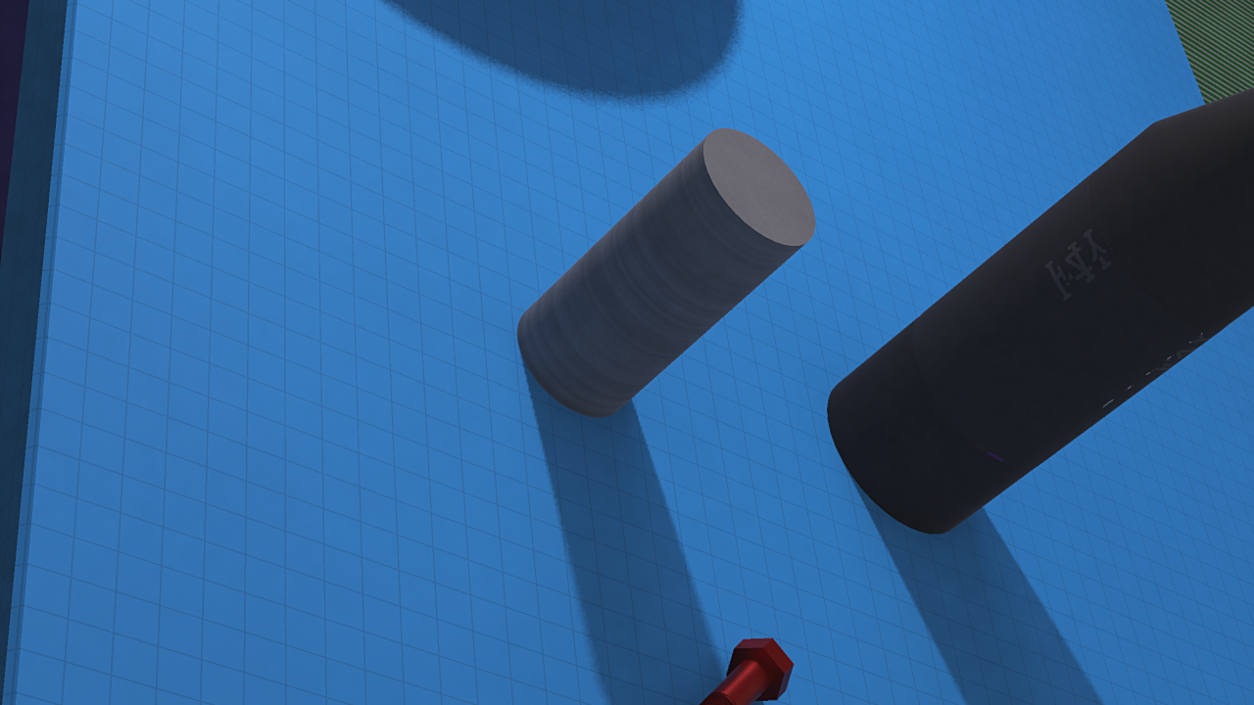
The scene depth at the cylinder located at (x=665, y=273) is 599 millimeters.
Given the surface at (x=724, y=134) and the surface at (x=1075, y=469), the farther one from the lens is the surface at (x=1075, y=469).
Relative to the camera, the surface at (x=1188, y=365) sits at a depth of 911 millimeters.
The cylinder located at (x=665, y=273) and the surface at (x=1188, y=365) sit about 381 millimeters from each other.
Between the surface at (x=542, y=36) and the surface at (x=1140, y=285), the one that comes first in depth is the surface at (x=1140, y=285).
Along the camera's viewing axis, the surface at (x=1072, y=458) is 803 millimeters out.
